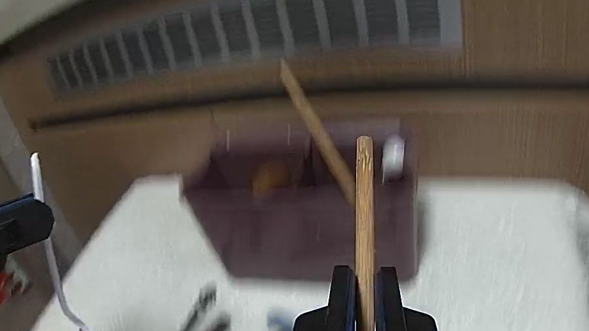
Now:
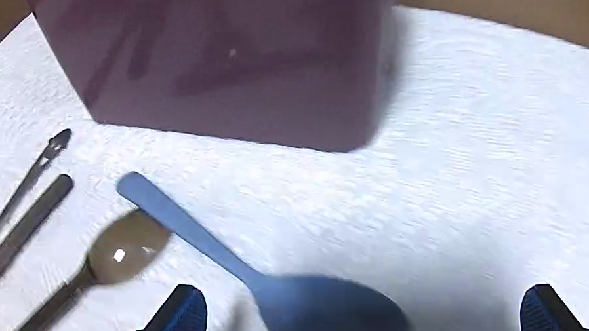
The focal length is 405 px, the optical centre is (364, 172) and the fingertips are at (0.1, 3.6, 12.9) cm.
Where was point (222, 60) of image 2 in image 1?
[315, 241]
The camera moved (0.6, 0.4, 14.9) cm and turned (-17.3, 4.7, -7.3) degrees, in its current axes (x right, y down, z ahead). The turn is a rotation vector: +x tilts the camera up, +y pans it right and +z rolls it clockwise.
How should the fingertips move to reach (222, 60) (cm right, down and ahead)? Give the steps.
Match in image 1: (315, 241)
Lens distortion: too large to triangulate
Estimated depth ≈ 15.5 cm
Right of the camera ≈ -5.8 cm
Down from the camera ≈ -4.6 cm
From the fingertips = (right, down, depth) − fingertips = (-5.8, -4.6, 15.5) − (0.1, 3.6, 12.9) = (-5.9, -8.2, 2.6) cm
Between the fingers? no
